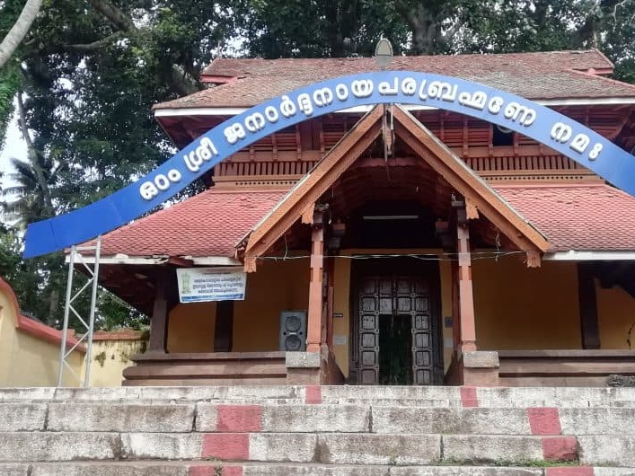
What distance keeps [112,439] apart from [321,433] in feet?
5.54

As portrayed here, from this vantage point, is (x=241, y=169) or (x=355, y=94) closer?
(x=355, y=94)

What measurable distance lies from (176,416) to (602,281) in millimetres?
7712

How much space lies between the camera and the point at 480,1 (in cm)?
2012

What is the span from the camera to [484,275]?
37.7 feet

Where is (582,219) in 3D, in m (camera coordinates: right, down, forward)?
(3.74, -0.26, 10.16)

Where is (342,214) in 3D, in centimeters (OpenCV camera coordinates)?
(35, -33, 1012)

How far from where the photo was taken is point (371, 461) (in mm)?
5612

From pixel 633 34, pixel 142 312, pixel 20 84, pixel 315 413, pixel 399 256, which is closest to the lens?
pixel 315 413

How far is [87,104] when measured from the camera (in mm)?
23291

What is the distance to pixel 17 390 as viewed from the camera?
721 cm

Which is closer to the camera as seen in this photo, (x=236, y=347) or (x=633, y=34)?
(x=236, y=347)

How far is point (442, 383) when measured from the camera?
11.0m

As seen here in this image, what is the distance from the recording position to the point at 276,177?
12.4m

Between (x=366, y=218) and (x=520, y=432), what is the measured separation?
555cm

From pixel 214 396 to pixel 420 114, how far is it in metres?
6.69

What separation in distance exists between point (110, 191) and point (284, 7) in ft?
23.5

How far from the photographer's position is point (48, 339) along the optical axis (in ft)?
38.5

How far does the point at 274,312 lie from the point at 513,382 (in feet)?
13.3

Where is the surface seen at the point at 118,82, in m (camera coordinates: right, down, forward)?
(-5.76, -4.52, 21.49)

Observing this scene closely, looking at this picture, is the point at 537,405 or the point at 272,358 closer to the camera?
the point at 537,405

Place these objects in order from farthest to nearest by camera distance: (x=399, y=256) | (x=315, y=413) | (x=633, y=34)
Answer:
(x=633, y=34)
(x=399, y=256)
(x=315, y=413)

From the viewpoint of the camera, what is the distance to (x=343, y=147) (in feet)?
28.6
